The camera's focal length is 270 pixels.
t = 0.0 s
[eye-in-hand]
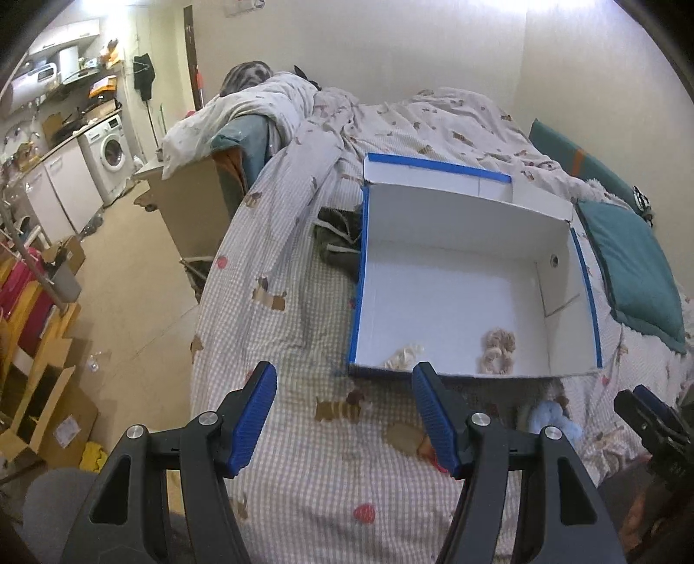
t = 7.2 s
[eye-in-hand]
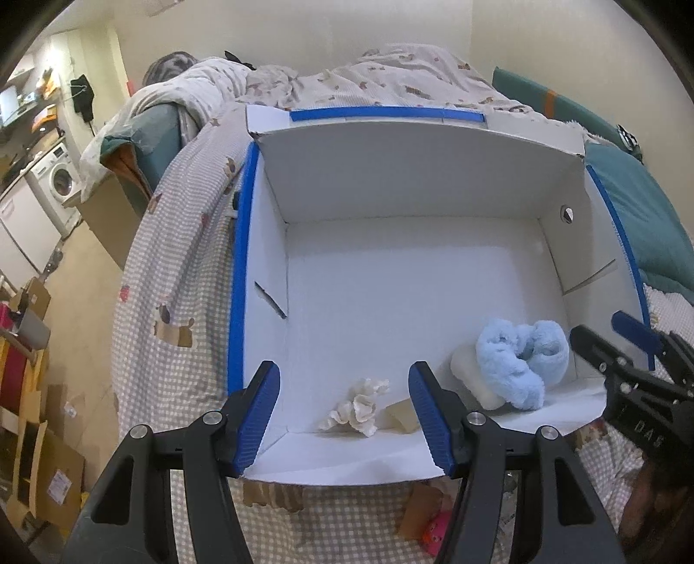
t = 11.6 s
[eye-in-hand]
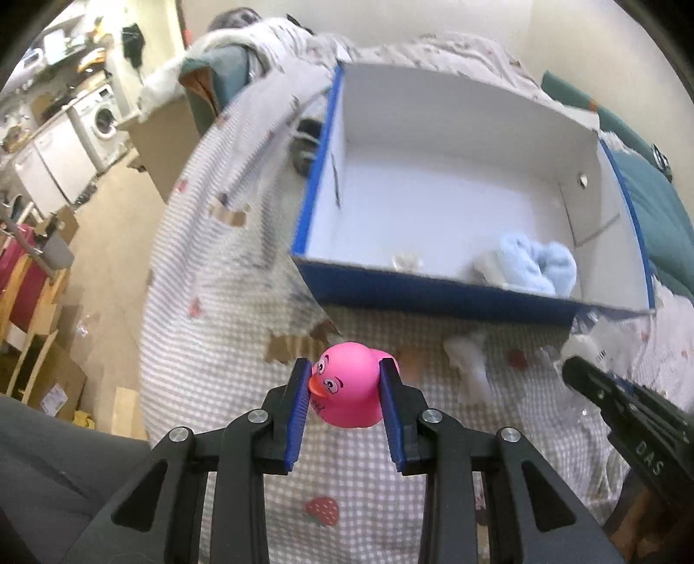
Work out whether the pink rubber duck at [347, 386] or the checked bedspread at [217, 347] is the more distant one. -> The checked bedspread
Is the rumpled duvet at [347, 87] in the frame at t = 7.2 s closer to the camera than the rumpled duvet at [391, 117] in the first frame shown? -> Yes
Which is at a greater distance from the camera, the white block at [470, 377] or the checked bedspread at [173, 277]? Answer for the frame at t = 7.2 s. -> The checked bedspread
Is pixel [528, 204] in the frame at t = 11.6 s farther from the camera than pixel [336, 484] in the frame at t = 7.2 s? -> Yes
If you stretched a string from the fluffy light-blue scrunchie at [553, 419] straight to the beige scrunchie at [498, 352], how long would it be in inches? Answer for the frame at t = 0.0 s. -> 5.2 inches
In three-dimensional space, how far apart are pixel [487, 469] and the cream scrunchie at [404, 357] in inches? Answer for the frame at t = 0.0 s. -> 10.2 inches
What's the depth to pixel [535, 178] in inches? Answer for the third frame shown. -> 11.2 inches
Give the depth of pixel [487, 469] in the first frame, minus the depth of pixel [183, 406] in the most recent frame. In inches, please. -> -5.1 inches
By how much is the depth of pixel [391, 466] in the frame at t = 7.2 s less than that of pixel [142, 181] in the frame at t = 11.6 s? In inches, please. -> 46.6 inches
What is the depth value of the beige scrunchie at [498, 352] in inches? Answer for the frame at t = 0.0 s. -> 12.8 inches
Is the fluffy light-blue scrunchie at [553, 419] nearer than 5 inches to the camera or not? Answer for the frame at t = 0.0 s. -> No
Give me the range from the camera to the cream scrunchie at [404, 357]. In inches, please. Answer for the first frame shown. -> 12.1 inches
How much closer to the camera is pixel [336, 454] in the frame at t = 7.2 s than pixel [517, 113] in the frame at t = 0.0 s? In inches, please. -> 41.5 inches
